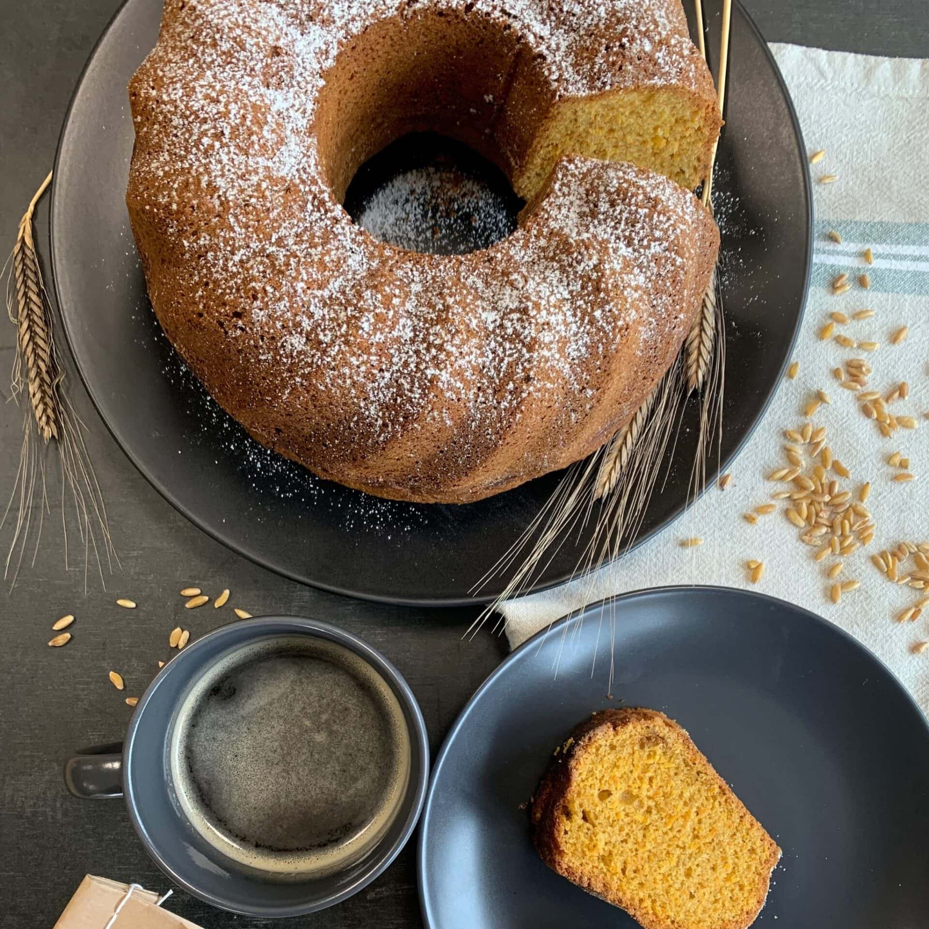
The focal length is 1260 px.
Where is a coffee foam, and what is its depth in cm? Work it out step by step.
Pixel: (291, 756)
Edges: (207, 673), (376, 840)
Span in pixels = √((376 - 207)² + (840 - 673)²) = 238 px
True span ≈ 8.3 cm
Distance from the camera = focal length × true span / span in pixels = 1260 × 8.3 / 238 = 43.9 cm
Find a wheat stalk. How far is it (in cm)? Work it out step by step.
Pixel: (35, 326)
Edges: (46, 440), (49, 172)
Span in pixels = √((49 - 46)² + (440 - 172)²) = 268 px
True span ≈ 9.9 cm
Distance from the camera = focal length × true span / span in pixels = 1260 × 9.9 / 268 = 46.5 cm
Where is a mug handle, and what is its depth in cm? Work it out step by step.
Pixel: (96, 772)
Edges: (68, 788), (122, 757)
Span in pixels = √((122 - 68)² + (788 - 757)²) = 62 px
True span ≈ 2.0 cm
Distance from the camera = focal length × true span / span in pixels = 1260 × 2.0 / 62 = 40.6 cm
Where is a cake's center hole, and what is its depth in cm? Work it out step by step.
Pixel: (427, 127)
Edges: (418, 250), (435, 8)
Span in pixels = √((435 - 418)² + (250 - 8)²) = 243 px
True span ≈ 8.8 cm
Distance from the camera = focal length × true span / span in pixels = 1260 × 8.8 / 243 = 45.6 cm
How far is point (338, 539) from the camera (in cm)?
44.6
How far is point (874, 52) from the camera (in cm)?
49.6
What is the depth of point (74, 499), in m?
0.479
